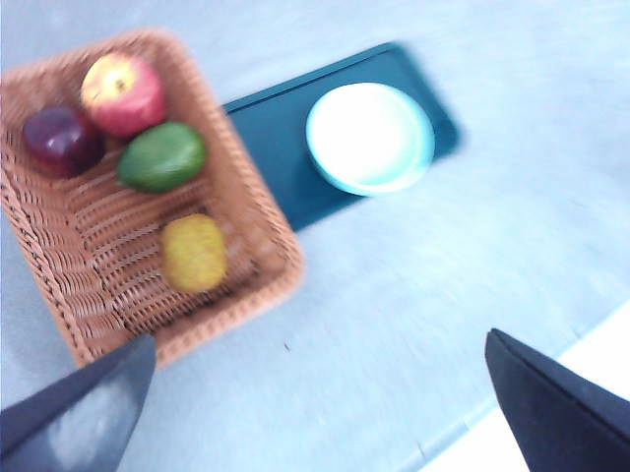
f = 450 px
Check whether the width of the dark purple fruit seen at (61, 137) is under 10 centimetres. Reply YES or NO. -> YES.
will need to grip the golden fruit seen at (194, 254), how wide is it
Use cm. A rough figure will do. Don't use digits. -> Five centimetres.
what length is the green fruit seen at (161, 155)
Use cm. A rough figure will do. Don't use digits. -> Eight centimetres.
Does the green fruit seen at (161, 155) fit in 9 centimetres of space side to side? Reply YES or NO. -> YES.
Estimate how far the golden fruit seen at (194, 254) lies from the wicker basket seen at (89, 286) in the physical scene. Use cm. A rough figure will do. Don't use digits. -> Ten centimetres.
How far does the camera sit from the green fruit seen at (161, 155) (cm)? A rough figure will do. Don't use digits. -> Forty centimetres.
